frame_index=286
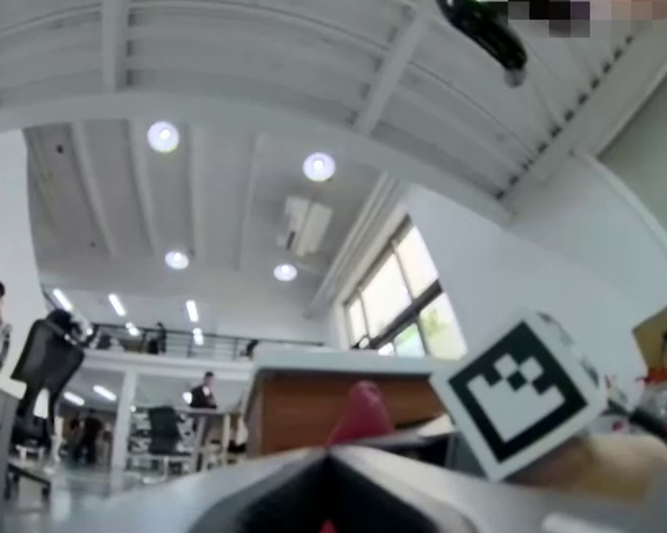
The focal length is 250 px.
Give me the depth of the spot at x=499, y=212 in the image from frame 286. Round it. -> Roughly 245 cm
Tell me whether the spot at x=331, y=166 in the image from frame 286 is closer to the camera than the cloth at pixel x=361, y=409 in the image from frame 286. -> No
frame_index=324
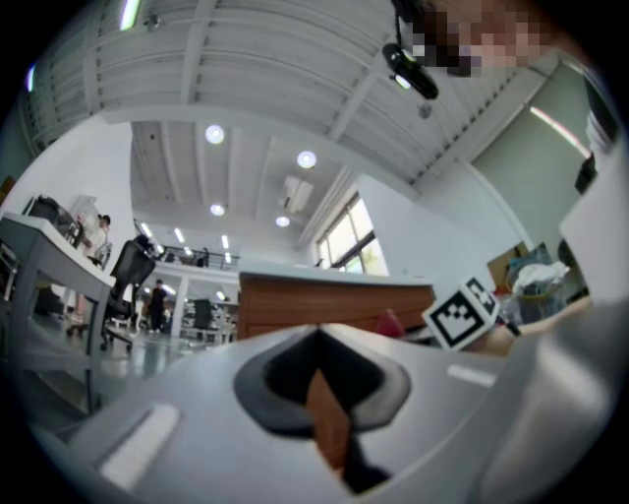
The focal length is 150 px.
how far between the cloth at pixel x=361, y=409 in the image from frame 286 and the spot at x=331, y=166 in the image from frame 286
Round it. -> Roughly 479 cm
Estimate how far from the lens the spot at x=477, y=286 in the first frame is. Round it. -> Roughly 282 cm
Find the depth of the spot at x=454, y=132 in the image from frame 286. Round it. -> Roughly 207 cm
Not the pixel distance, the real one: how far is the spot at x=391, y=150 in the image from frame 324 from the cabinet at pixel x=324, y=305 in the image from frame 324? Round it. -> Roughly 259 cm
